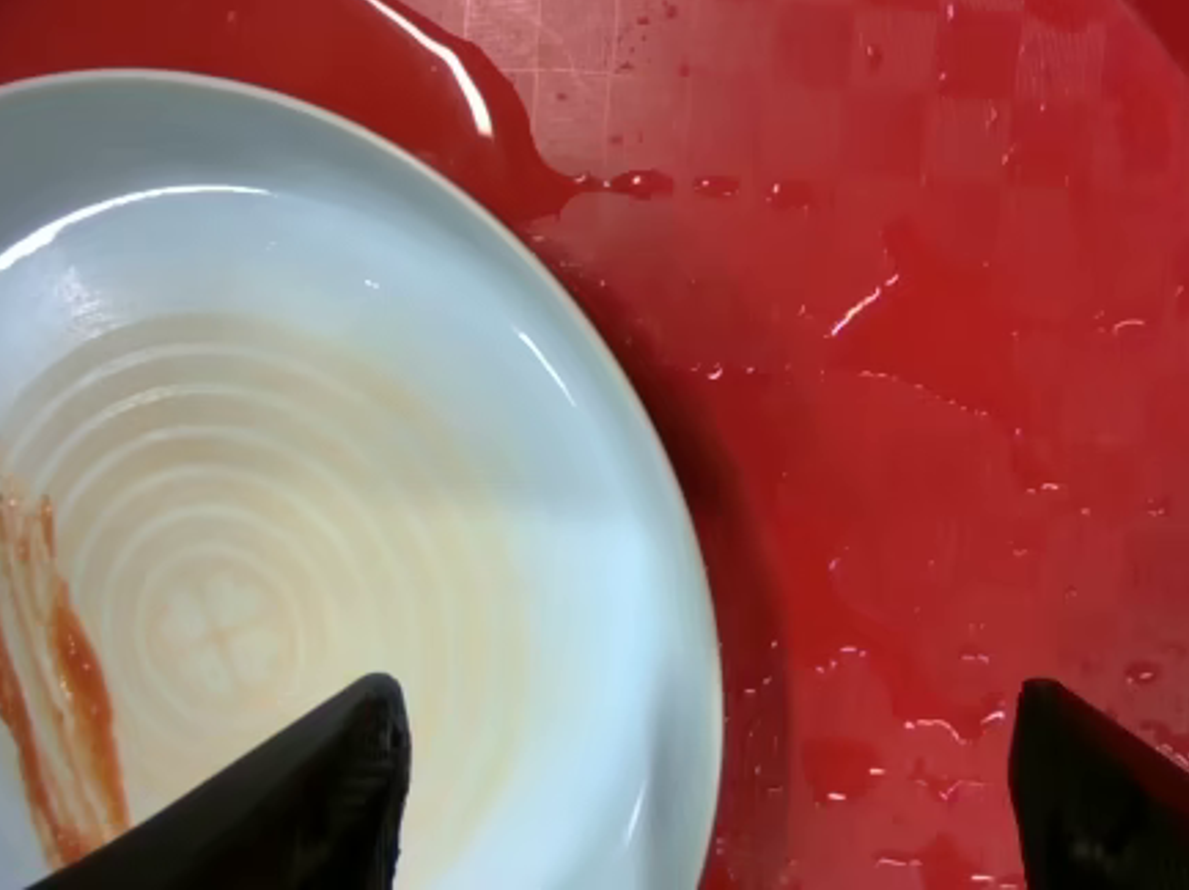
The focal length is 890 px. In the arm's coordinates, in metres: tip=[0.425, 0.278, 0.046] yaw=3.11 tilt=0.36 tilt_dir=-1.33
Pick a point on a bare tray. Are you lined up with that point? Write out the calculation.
Bare tray: at (1129, 372)
Spot straight below the gripper: (741, 578)
Gap right in the image ~ 0.059 m
Gap up in the image ~ 0.035 m
Image right, in the arm's axes = (cos(yaw), sin(yaw)) = (cos(3.11), sin(3.11)) = (-1.000, 0.032)
Image up, in the arm's axes = (-sin(yaw), cos(yaw)) = (-0.032, -1.000)
Move = gap right * image right + gap up * image up = 0.059 * (-1.000, 0.032) + 0.035 * (-0.032, -1.000) = (-0.060, -0.033) m
New position = tip + move = (0.425, 0.278) + (-0.060, -0.033) = (0.365, 0.245) m
Distance to move = sqrt((-0.060)**2 + (-0.033)**2) = 0.068 m
Lined up (within 0.02 m)? 0.068 >= 0.02, so no
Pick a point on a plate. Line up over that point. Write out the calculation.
Plate: at (333, 451)
Spot straight below the gripper: (741, 578)
Gap right in the image ~ -0.072 m
Gap up in the image ~ 0.019 m
Image right, in the arm's axes = (cos(yaw), sin(yaw)) = (cos(3.11), sin(3.11)) = (-1.000, 0.032)
Image up, in the arm's axes = (-sin(yaw), cos(yaw)) = (-0.032, -1.000)
Move = gap right * image right + gap up * image up = -0.072 * (-1.000, 0.032) + 0.019 * (-0.032, -1.000) = (0.071, -0.021) m
New position = tip + move = (0.425, 0.278) + (0.071, -0.021) = (0.496, 0.257) m
Distance to move = sqrt(0.071**2 + (-0.021)**2) = 0.074 m
Already lined up (within 0.02 m)? 0.074 >= 0.02, so no
